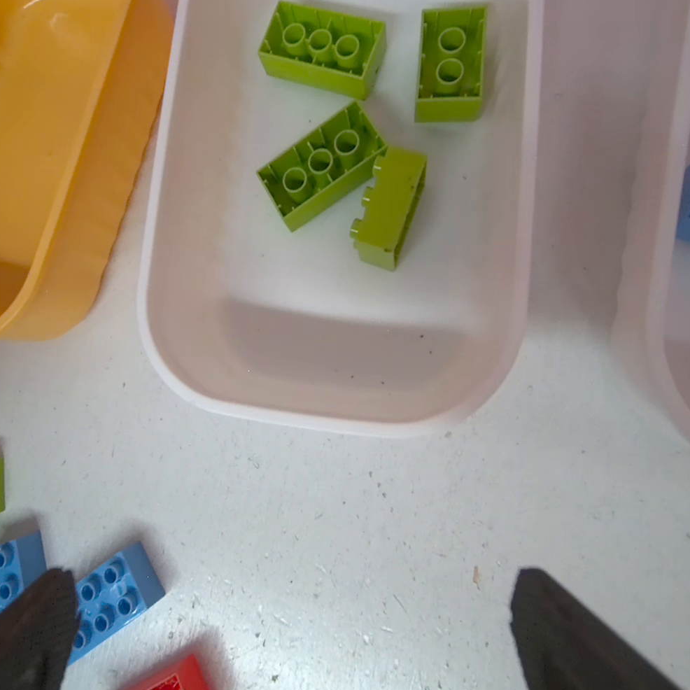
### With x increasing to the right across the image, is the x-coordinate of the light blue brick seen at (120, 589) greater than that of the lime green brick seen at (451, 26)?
no

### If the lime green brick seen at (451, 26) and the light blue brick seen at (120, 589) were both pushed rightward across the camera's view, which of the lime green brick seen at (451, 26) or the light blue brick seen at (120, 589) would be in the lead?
the lime green brick

